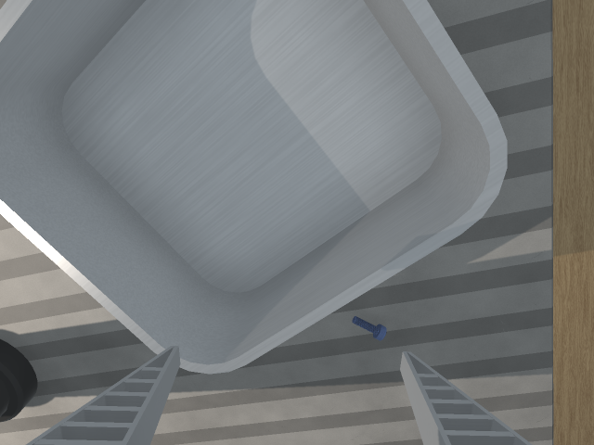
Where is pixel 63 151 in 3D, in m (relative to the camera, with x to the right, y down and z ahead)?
(-0.151, -0.046, 0.242)

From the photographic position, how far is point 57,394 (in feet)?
1.150

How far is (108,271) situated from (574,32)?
3.942 feet

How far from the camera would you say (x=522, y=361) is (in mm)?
294

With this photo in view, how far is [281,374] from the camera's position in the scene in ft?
1.046

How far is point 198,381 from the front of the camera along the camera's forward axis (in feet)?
1.082

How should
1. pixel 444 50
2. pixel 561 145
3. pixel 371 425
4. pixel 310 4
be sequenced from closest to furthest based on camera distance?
pixel 444 50
pixel 310 4
pixel 371 425
pixel 561 145

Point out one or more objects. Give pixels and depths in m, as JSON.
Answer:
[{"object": "bin", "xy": [238, 158], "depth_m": 0.247}, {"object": "bolt", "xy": [374, 329], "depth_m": 0.284}]

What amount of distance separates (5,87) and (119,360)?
0.235 metres

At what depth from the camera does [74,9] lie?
0.176 meters

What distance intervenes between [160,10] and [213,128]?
72 millimetres

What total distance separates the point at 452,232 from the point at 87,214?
20.7 cm

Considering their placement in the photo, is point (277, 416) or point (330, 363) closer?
point (330, 363)

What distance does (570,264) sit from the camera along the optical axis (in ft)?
3.878

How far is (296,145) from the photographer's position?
0.790ft

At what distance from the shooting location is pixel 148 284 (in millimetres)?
236

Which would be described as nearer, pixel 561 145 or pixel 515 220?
pixel 515 220

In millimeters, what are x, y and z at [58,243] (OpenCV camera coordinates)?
(-127, 11, 199)
